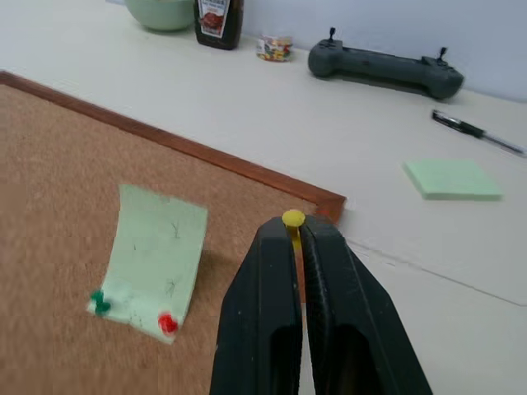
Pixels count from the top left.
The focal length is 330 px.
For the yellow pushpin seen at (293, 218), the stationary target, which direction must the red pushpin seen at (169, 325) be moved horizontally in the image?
Right.
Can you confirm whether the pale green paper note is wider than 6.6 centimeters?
No.
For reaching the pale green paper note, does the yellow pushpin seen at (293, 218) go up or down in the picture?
Down.
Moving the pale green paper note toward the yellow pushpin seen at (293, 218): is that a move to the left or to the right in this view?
Right.
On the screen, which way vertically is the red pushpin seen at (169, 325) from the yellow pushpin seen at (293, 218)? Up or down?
Down.
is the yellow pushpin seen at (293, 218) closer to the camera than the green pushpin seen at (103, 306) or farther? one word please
Closer.
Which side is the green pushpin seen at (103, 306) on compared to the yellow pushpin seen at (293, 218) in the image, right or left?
Left.
